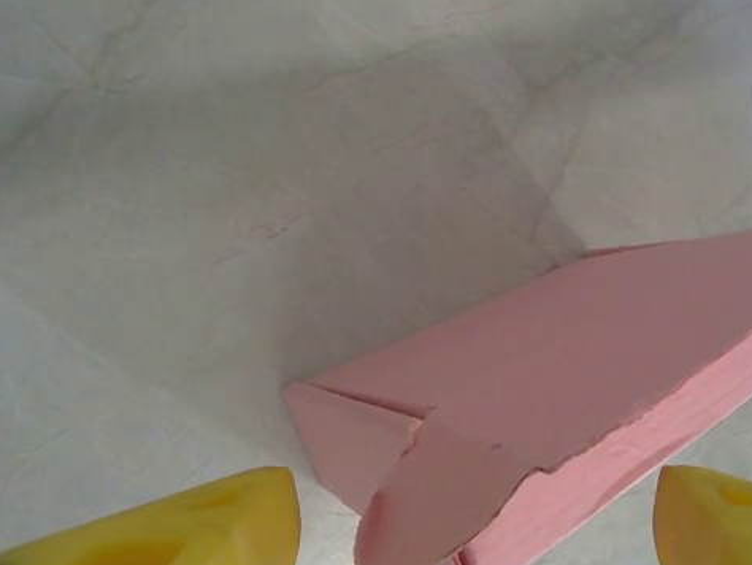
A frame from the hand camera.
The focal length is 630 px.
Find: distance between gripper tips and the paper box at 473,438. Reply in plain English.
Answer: Measured at the fingertips, my distance to the paper box at 473,438 is 27 millimeters.
